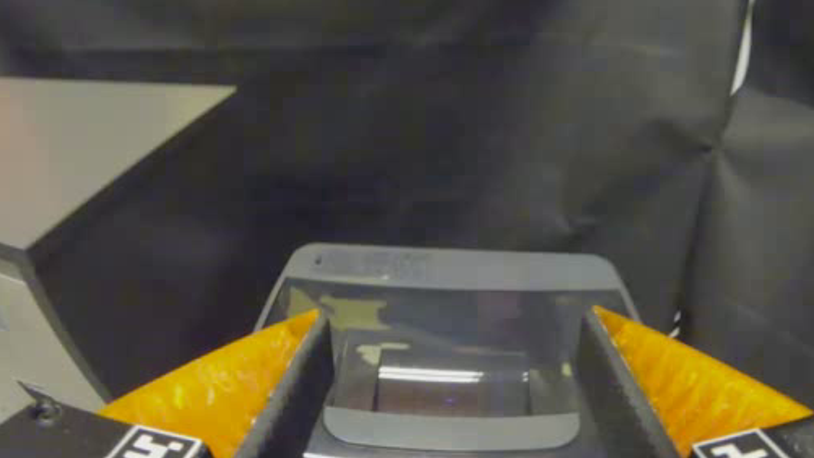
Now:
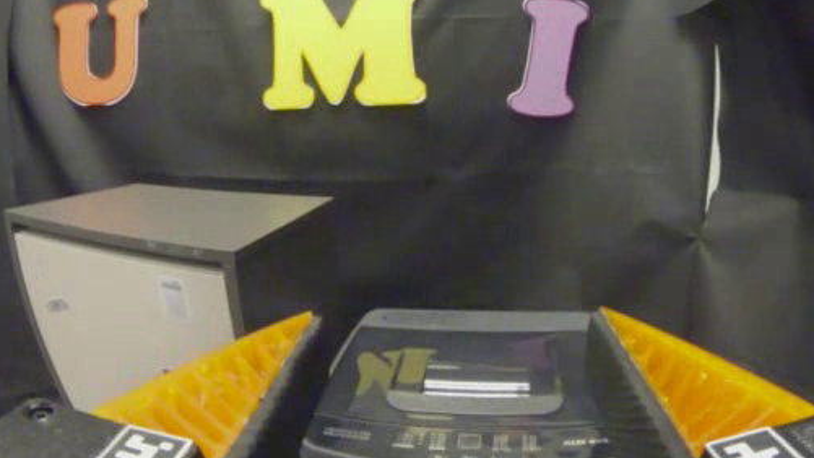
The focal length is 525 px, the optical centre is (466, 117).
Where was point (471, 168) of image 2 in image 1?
[434, 36]
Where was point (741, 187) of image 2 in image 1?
[775, 91]
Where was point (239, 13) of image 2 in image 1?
out of view
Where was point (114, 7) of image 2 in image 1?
out of view
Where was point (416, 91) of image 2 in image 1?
out of view
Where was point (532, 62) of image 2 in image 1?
out of view
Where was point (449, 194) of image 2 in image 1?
[403, 69]
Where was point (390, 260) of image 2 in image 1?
[326, 153]
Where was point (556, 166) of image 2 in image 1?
[547, 35]
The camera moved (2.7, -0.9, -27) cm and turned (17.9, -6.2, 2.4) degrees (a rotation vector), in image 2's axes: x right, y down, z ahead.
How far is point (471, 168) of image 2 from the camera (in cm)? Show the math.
Same point in image 1: (434, 36)
Lens distortion: too large to triangulate
Estimated depth ≈ 111.8 cm
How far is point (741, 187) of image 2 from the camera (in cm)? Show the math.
Same point in image 1: (775, 91)
Lens distortion: too large to triangulate
Estimated depth ≈ 92.4 cm
